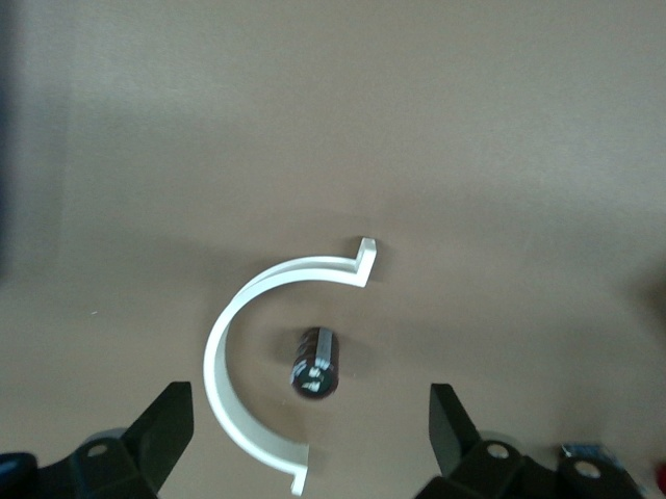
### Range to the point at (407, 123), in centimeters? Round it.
25 cm.

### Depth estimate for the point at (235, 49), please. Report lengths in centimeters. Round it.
24 cm.

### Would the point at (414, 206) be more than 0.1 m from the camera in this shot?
Yes.

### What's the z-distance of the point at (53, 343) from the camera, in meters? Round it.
0.30 m.

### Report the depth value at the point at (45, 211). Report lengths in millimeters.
271 mm.

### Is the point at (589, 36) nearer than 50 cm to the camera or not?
Yes.

